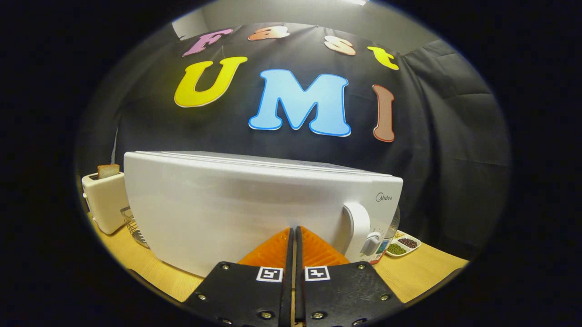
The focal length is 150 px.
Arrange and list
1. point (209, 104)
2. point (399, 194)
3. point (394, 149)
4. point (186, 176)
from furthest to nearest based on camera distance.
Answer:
point (394, 149) → point (209, 104) → point (399, 194) → point (186, 176)

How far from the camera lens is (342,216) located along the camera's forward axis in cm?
14.3

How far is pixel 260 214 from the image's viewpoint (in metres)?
0.13

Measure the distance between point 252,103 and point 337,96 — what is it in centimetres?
30.7

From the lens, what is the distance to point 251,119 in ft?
1.49

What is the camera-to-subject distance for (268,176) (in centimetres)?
12.6

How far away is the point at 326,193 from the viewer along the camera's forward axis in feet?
0.45

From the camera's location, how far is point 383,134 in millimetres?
515

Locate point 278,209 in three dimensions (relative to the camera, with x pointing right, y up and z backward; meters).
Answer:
(-0.015, -0.041, -0.130)

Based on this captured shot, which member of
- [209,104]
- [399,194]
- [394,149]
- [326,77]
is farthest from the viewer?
[394,149]

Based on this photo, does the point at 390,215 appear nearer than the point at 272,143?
Yes

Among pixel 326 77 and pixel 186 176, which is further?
pixel 326 77

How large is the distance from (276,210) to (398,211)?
215 millimetres

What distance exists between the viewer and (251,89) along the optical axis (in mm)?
445

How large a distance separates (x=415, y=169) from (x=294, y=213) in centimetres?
69.5

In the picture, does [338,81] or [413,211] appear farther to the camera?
[413,211]

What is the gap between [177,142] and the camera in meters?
0.42

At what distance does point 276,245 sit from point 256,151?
0.40 m

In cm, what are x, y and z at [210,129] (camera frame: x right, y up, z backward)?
(-29.0, 15.8, -44.1)

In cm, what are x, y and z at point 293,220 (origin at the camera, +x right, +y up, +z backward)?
(-0.1, -5.6, -13.4)

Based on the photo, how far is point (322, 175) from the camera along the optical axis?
13.7 centimetres

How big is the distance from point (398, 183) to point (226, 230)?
21.1cm

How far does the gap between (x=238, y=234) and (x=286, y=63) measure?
0.65 metres
